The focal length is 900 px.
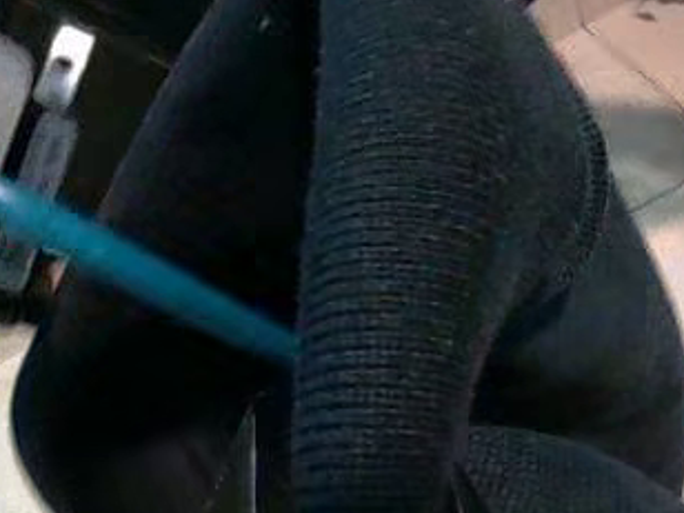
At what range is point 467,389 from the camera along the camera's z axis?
0.072m

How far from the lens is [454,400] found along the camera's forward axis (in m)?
0.070

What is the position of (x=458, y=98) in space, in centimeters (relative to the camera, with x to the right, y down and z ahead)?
(1.0, -1.3, 7.7)

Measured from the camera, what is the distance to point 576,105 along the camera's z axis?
113 millimetres

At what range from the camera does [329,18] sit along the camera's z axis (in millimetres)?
86

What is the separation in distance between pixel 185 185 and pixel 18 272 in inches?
3.39

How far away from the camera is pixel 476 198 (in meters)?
0.073

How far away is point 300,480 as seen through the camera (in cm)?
6.7

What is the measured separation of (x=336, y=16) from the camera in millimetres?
85

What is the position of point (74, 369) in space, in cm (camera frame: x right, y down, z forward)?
(-3.7, 1.6, 12.3)

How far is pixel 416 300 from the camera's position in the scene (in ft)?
0.225

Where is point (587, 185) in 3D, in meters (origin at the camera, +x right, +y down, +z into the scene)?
(0.029, -0.009, 0.113)

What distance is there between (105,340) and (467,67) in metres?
0.066

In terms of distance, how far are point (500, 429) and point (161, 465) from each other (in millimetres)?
50

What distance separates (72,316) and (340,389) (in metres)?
0.065

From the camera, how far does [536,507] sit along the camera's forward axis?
0.373 ft
